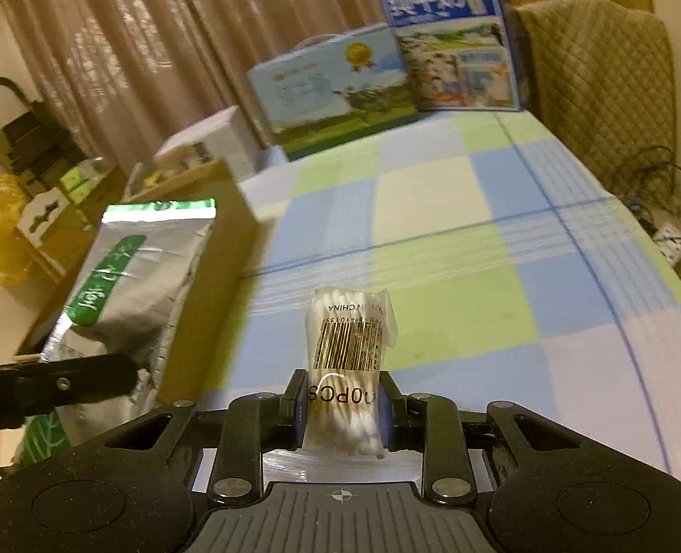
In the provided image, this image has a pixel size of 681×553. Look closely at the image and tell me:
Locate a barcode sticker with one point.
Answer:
[350,345]

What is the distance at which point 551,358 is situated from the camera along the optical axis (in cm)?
25.6

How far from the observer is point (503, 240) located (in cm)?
37.2

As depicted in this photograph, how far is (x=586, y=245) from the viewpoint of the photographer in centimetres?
32.2

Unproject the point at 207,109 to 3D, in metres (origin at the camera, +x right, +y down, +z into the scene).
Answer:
(-0.632, -0.800, 1.564)

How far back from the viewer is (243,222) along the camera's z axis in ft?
1.69

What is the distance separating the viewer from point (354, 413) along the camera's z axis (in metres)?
0.12

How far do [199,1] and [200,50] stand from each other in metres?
0.23

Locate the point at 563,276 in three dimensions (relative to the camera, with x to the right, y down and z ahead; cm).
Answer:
(21.2, -0.2, 30.9)

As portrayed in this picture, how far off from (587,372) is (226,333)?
37.1 centimetres

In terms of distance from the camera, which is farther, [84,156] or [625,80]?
[84,156]

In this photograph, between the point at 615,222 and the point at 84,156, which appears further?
the point at 84,156

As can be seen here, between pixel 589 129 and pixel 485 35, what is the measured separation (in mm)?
339

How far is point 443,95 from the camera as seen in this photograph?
0.64 meters

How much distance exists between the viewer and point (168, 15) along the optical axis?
120.5cm

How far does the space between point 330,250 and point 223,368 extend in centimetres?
19.3

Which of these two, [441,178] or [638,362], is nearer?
[638,362]

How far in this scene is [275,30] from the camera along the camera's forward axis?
130.3cm
